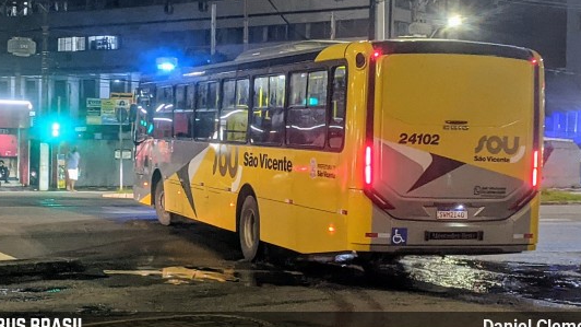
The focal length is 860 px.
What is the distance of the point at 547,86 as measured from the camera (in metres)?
67.6

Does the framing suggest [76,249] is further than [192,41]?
No

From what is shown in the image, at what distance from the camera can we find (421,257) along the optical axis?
15.4m

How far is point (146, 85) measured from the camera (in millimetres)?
20302

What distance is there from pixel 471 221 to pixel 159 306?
14.5 feet

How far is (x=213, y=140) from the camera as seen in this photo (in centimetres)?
1606

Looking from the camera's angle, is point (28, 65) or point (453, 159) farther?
point (28, 65)

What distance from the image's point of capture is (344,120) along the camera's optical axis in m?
11.6

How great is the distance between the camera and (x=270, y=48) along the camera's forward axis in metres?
14.4

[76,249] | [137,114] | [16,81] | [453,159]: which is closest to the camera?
[453,159]

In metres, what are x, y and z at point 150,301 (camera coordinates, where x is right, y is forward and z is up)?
(-1.66, 10.10, -1.62)

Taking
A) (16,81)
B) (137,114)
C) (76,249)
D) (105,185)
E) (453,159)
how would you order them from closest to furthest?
(453,159) → (76,249) → (137,114) → (105,185) → (16,81)

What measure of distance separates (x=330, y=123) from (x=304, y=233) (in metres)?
1.73

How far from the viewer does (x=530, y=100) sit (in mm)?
12025

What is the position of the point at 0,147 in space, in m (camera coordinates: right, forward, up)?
(-13.59, 39.83, 0.77)

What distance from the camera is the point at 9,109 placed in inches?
1582

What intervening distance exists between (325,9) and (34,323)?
62124 millimetres

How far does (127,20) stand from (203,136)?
6452 centimetres

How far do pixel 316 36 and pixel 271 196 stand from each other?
2242 inches

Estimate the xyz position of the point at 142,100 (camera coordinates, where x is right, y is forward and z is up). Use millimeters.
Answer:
(-3576, 20601, 1530)

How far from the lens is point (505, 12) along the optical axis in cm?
7408

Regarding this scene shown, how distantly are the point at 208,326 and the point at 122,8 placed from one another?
7365 centimetres
